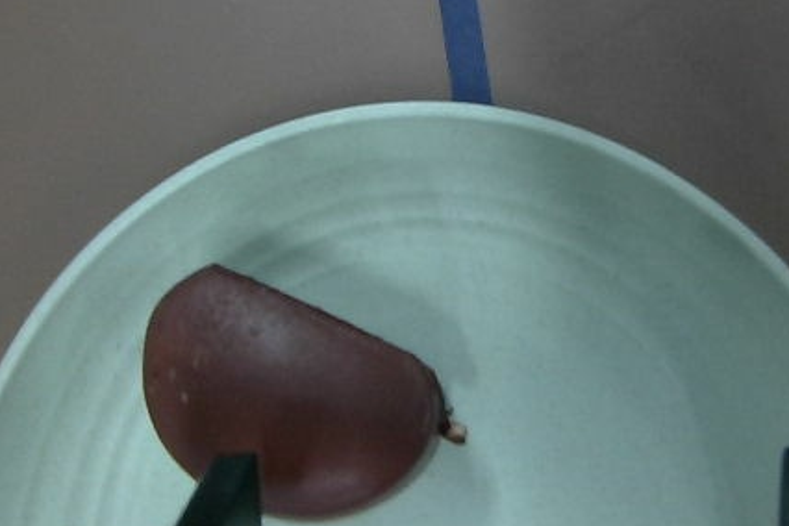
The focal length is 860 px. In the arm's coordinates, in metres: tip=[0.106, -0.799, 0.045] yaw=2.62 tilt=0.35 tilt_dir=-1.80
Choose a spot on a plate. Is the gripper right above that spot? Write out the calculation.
Plate: pixel (630, 356)
Going straight down, the gripper lands at: (519, 452)
Gap right in the picture ≈ 0.026 m
Gap up in the picture ≈ 0.021 m
Picture right, in the arm's axes = (cos(yaw), sin(yaw)) = (cos(2.62), sin(2.62)) = (-0.867, 0.498)
Picture up, in the arm's axes = (-sin(yaw), cos(yaw)) = (-0.498, -0.867)
Move = gap right · picture right + gap up · picture up = 0.026 · (-0.867, 0.498) + 0.021 · (-0.498, -0.867) = (-0.033, -0.005) m
New position = tip + move = (0.106, -0.799) + (-0.033, -0.005) = (0.073, -0.804) m
Distance to move = √((-0.033)² + (-0.005)²) = 0.033 m
Lined up (within 0.02 m)? 0.033 ≥ 0.02, so no
